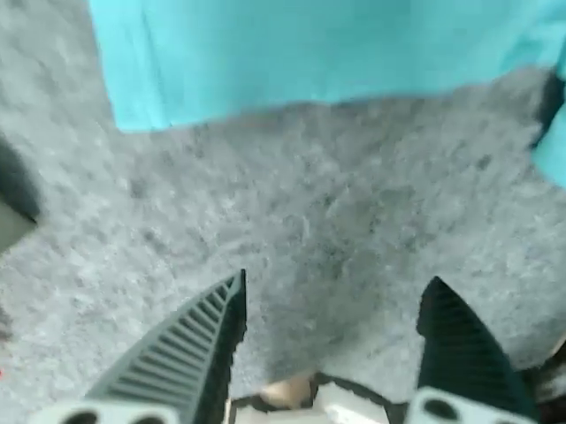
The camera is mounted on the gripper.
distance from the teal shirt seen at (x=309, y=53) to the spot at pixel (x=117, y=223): 111 mm.
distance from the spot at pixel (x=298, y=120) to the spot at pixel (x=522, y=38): 84 mm.
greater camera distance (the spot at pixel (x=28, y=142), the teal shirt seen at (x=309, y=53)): The spot at pixel (x=28, y=142).
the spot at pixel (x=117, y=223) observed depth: 181 mm.
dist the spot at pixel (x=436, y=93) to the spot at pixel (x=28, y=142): 162 mm.
